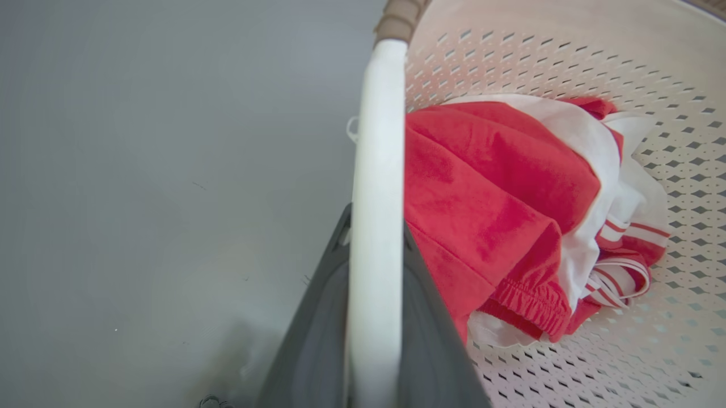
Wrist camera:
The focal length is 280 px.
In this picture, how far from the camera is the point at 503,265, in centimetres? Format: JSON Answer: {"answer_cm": 11.7}
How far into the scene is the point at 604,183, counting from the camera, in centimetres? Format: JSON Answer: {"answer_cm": 14.1}
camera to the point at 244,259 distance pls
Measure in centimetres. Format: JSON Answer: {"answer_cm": 24.4}
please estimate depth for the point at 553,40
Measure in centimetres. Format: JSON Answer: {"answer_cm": 14.9}
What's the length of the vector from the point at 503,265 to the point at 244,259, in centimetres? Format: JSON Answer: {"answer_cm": 20.9}
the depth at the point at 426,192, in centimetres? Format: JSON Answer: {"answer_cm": 12.5}
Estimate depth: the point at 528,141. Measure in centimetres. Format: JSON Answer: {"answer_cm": 13.5}
